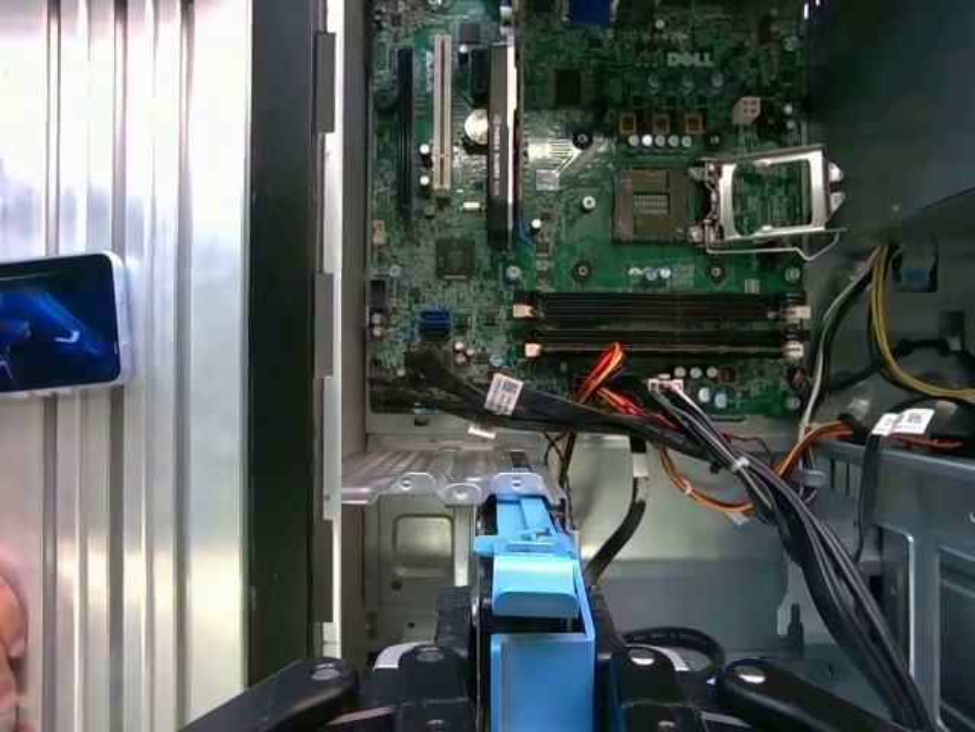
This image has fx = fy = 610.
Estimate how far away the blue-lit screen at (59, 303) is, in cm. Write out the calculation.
Physical span ≈ 7.6 cm
Edge pixels: (57, 257), (65, 388)
Apparent span = √((65 − 57)² + (388 − 257)²) = 131 px
Depth = focal length × physical span / apparent span = 610 × 7.6 / 131 = 35.4 cm
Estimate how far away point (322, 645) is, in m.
0.186
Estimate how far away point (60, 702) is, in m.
0.355
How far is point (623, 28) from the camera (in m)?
0.339
